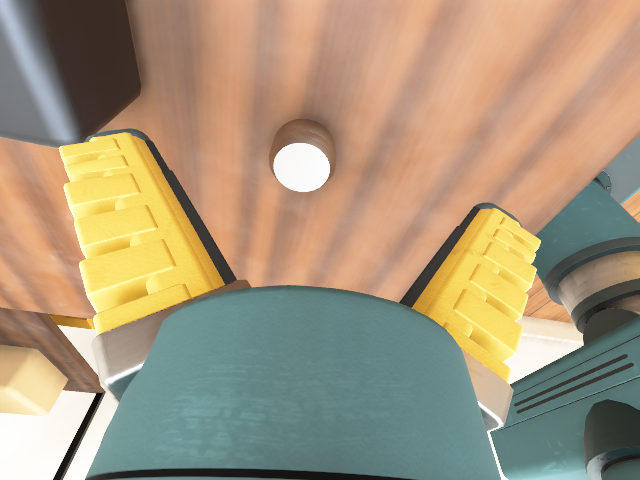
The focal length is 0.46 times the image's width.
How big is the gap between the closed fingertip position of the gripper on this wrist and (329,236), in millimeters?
155

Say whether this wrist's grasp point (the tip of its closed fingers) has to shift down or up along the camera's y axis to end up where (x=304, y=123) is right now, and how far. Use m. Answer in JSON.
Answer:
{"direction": "up", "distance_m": 0.058}

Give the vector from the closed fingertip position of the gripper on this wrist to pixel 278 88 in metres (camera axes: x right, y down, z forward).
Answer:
(-0.024, -0.076, 0.066)

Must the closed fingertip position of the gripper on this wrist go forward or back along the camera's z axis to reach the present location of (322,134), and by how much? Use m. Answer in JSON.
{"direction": "forward", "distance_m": 0.072}

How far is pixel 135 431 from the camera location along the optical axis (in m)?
0.04

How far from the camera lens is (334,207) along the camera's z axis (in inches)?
9.75

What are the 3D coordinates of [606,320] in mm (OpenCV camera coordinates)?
(388, 109, 413)

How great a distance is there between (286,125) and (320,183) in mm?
42

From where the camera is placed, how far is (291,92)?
18.5 centimetres

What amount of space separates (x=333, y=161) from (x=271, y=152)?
4.0 cm

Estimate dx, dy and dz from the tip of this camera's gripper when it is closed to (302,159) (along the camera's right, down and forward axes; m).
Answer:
(-0.010, -0.035, 0.073)

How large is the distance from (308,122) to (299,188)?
4.2 cm

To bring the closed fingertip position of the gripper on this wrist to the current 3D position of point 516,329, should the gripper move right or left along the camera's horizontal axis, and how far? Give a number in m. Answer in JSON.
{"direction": "right", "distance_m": 0.048}

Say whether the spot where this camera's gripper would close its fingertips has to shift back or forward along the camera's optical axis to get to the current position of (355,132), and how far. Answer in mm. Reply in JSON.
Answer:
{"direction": "forward", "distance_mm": 84}

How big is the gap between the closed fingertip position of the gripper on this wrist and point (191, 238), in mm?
56

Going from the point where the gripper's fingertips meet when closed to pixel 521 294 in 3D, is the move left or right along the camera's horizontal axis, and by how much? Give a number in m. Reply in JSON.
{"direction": "right", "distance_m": 0.055}

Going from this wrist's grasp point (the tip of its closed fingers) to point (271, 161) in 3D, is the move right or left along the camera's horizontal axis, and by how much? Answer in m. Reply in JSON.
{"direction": "left", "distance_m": 0.030}

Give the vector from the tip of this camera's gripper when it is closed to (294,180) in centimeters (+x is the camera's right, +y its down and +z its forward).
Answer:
(-1.6, -2.5, 8.4)

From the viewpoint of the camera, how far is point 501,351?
0.07 meters

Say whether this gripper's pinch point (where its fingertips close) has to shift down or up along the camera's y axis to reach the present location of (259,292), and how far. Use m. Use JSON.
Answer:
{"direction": "down", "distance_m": 0.023}
